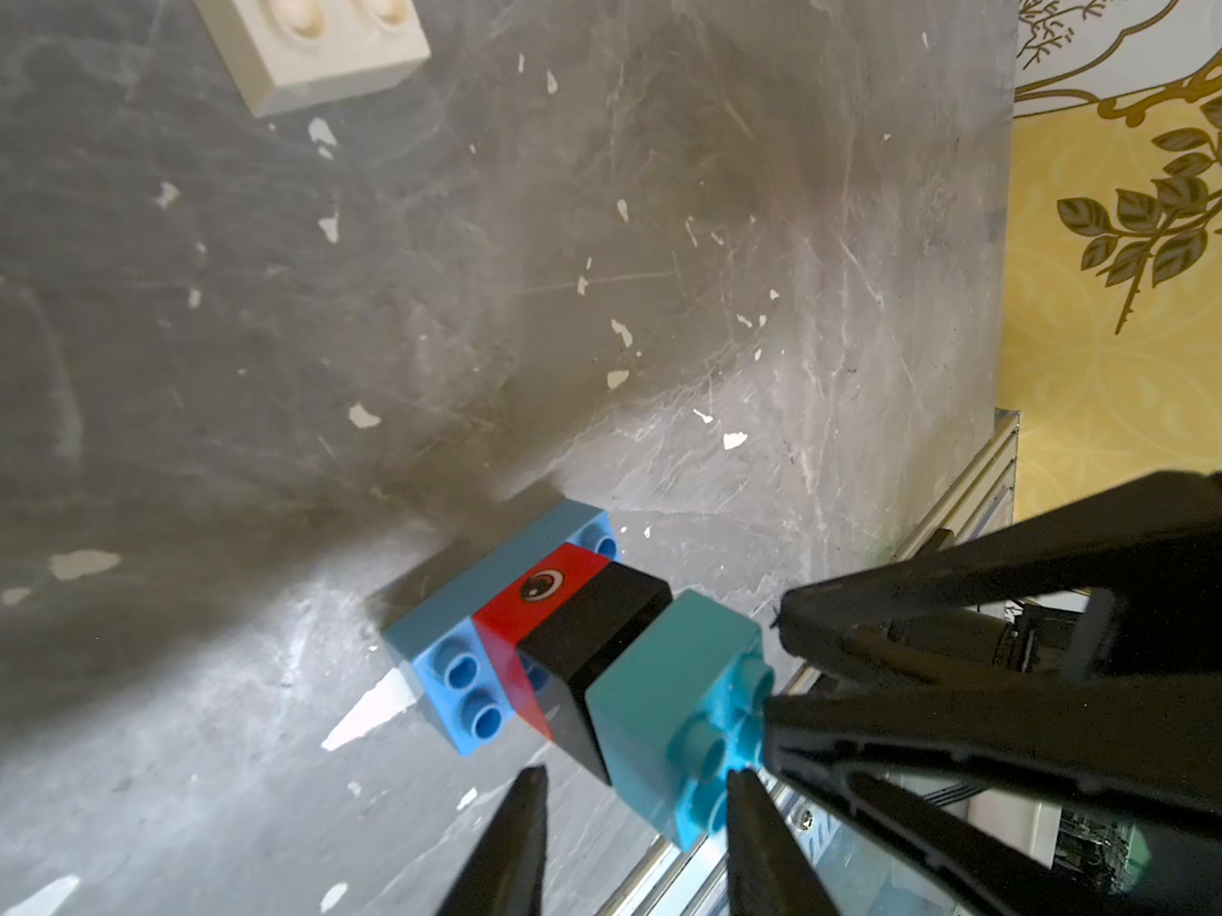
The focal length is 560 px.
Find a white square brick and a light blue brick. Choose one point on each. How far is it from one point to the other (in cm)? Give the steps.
White square brick: pixel (305, 53), depth ~ 9.6 cm
Light blue brick: pixel (677, 699), depth ~ 10.1 cm
Offset in the image plane ~ 12.4 cm
Depth offset = 10.1 - 9.6 = 0.5 cm
Total distance = sqrt(offset in the image plane**2 + depth offset**2) = sqrt(12.4**2 + 0.5**2) = 12.4 cm
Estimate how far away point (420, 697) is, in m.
0.137
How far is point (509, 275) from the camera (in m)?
0.149
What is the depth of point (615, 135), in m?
0.167
